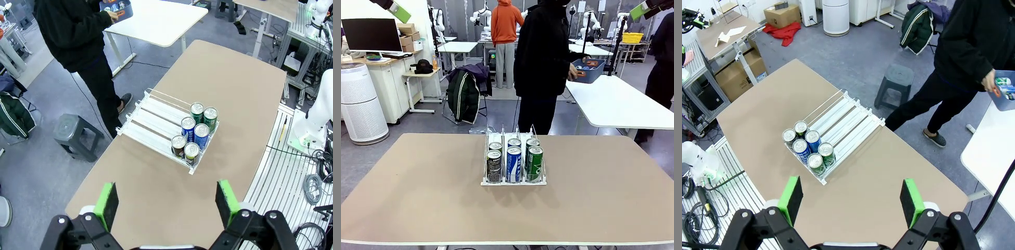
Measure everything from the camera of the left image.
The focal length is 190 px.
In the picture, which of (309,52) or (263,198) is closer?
(263,198)

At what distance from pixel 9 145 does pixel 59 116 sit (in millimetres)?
1003

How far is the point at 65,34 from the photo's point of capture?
0.759 meters

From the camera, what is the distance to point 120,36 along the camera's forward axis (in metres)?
2.744

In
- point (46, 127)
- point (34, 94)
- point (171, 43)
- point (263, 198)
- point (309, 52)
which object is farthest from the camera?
point (34, 94)

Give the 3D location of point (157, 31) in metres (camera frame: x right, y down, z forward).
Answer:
(-0.070, -0.650, 1.186)

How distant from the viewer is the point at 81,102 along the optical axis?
2.155 meters

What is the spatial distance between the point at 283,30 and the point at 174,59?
6.646 feet

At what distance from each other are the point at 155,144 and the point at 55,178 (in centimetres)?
155.6

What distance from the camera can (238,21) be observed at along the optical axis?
2.509 m

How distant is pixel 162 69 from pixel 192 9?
1016 millimetres

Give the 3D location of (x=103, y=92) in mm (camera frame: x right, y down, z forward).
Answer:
(-455, -236, 1275)

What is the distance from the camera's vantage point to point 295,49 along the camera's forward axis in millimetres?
1746

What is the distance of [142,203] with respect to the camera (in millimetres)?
667

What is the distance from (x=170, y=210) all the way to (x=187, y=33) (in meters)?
2.559

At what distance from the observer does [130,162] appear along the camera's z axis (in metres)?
0.752

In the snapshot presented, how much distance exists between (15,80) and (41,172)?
116.0 cm

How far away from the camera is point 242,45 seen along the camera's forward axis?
90.78 inches

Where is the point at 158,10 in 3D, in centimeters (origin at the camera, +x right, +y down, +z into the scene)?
(-7.6, -97.1, 136.4)

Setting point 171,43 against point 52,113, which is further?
point 52,113

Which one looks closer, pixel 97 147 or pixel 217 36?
pixel 97 147

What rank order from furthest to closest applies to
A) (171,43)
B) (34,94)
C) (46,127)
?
(34,94) → (46,127) → (171,43)

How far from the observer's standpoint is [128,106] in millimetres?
2036
